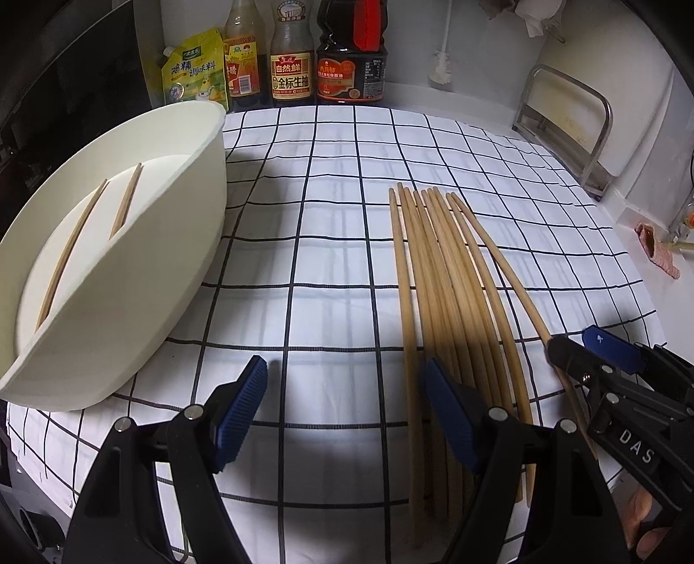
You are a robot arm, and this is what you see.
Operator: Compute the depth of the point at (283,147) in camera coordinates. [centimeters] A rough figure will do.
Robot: About 25cm.
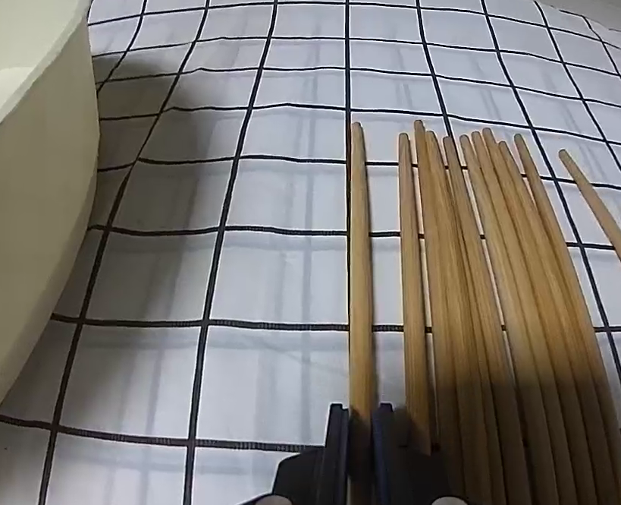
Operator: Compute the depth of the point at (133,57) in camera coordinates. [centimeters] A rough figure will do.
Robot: About 26cm.
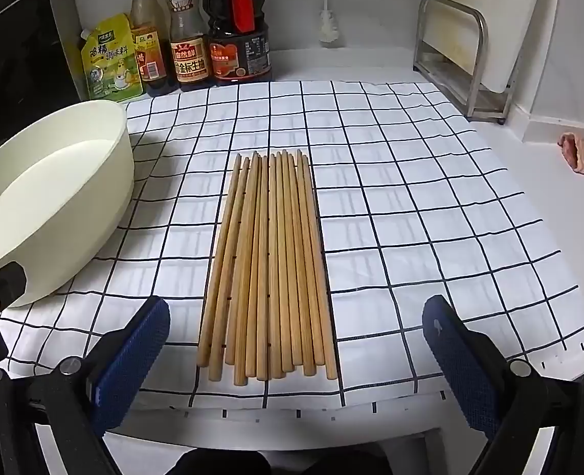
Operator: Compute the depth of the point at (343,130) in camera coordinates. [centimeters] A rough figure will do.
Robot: About 37cm.
